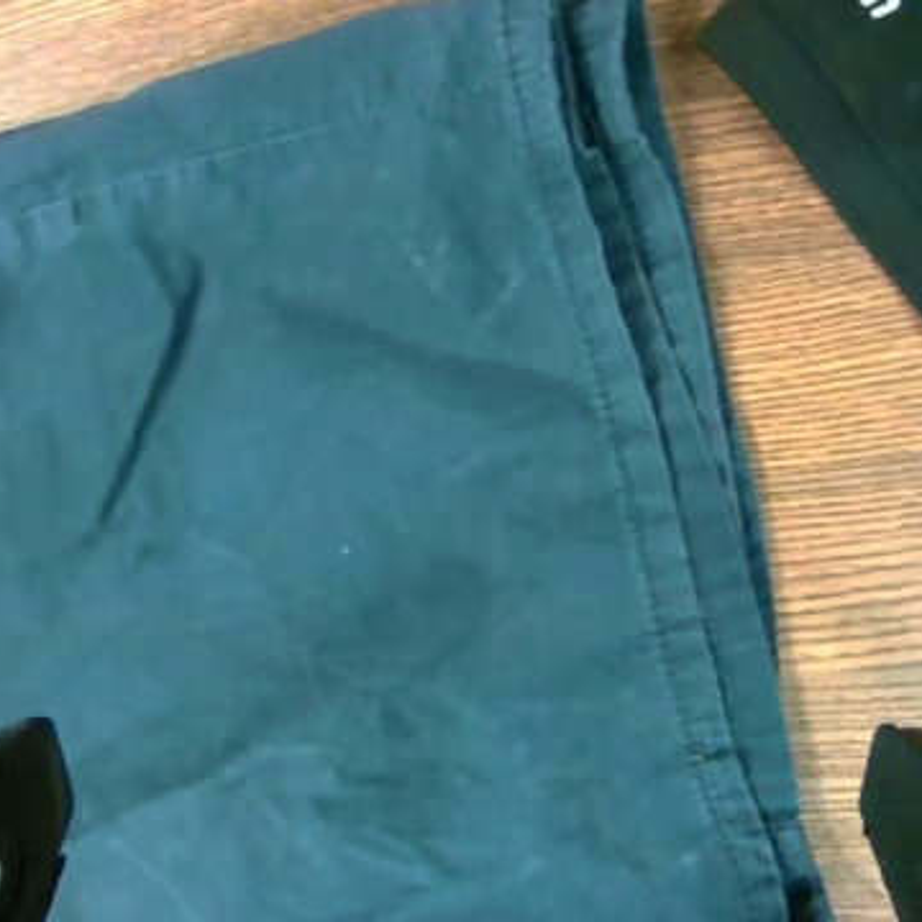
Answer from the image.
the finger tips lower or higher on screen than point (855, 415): Lower.
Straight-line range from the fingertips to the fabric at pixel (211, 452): 16 cm.
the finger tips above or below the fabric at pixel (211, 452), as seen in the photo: Below.
